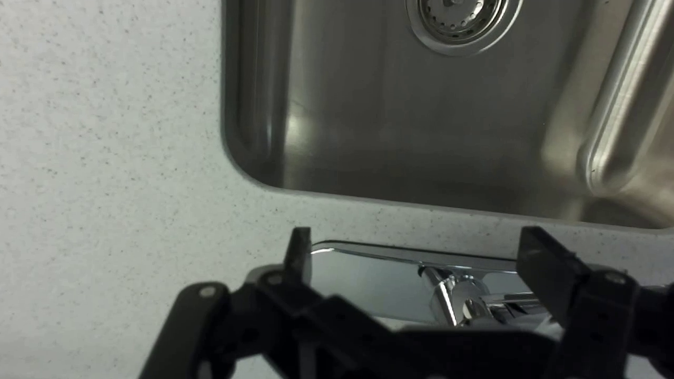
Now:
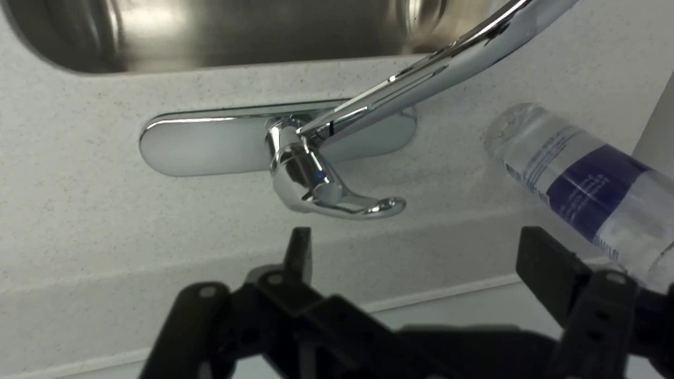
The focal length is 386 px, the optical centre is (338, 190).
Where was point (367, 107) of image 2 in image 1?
hidden
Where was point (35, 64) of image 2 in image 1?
[228, 172]
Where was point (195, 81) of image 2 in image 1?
[374, 214]
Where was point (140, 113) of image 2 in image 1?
hidden
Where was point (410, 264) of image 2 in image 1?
out of view
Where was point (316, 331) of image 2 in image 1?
on the gripper
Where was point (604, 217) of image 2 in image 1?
out of view
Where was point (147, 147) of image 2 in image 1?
hidden
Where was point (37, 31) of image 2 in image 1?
[232, 135]
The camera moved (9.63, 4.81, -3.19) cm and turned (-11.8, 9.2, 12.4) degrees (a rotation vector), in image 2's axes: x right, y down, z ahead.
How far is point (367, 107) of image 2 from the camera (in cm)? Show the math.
Same point in image 1: hidden, so can't triangulate
Depth by eye ~ 28.1 cm
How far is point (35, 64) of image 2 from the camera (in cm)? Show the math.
Same point in image 1: (228, 172)
Lens distortion: small
Corrected for the turn = (228, 172) rotated by (11.8, -9.2, -12.4) degrees = (143, 121)
Parallax in x = 143 - 35 = 108 px
Pixels from centre = 143 - 338 = -195 px
Depth = (focal length * move right - pixels from centre * move ahead) / parallax = (386 * 9.63 - (-195) * (-3.19)) / 108 = (3717.18 - 622.05) / 108 = 3095.13 / 108 = 28.7 cm
